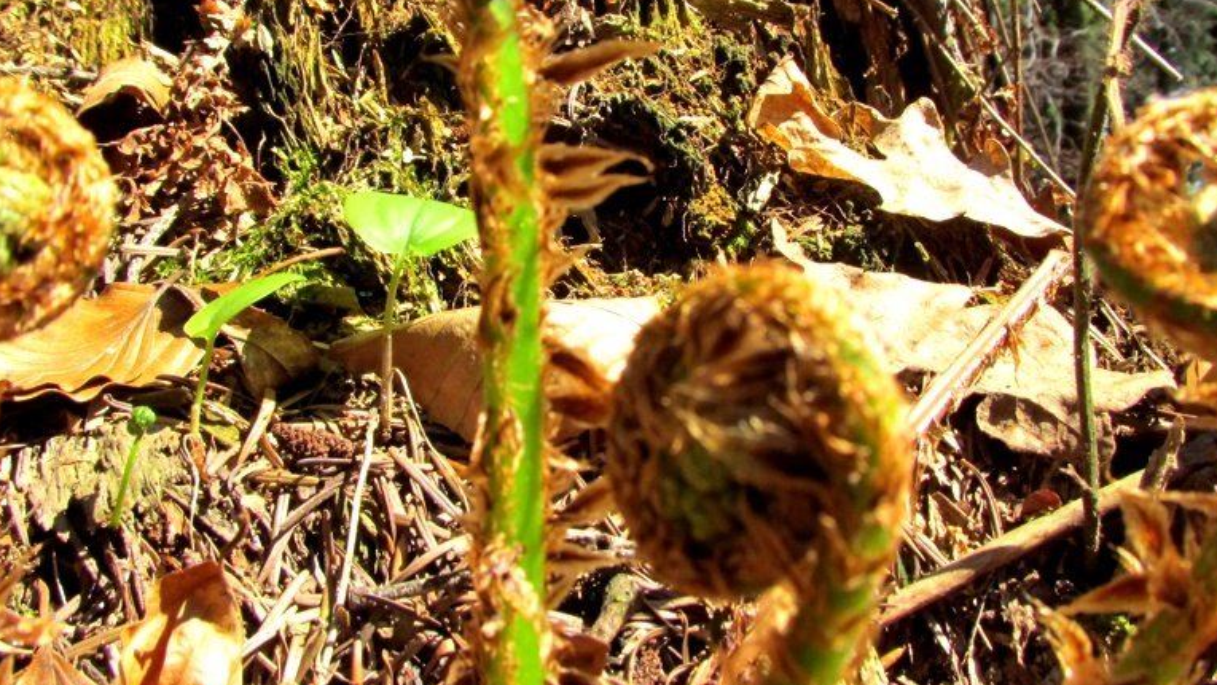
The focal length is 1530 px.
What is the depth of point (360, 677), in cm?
20.0
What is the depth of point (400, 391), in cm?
24.0
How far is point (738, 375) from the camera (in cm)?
11.3
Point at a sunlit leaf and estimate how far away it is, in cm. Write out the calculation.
Position in the image: (241, 303)
Opposite edges: (185, 332), (303, 270)
Span in the image = √((303 - 185)² + (332 - 270)²) = 133 px
True span ≈ 1.9 cm
Distance = focal length × true span / span in the image = 1530 × 1.9 / 133 = 21.9 cm
